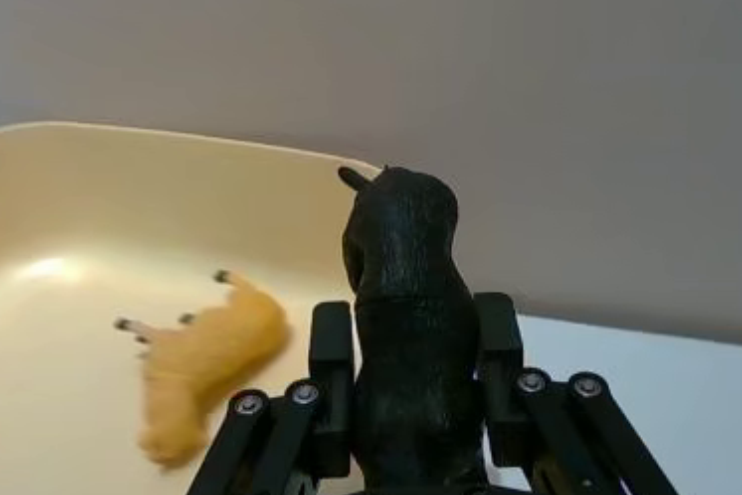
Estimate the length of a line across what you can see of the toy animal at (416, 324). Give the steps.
True size ≈ 2.4 cm
Edges: (357, 328), (476, 321)
Size in pixels = √((476 − 357)² + (328 − 321)²) = 119 px
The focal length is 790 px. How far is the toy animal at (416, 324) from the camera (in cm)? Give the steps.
Distance = focal length × true size / size in pixels = 790 × 2.4 / 119 = 15.9 cm
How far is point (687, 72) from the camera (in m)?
0.293
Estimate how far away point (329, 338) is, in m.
0.161
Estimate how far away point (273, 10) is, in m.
0.322
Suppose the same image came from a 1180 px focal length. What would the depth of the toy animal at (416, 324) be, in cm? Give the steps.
Distance = focal length × true size / size in pixels = 1180 × 2.4 / 119 = 23.8 cm
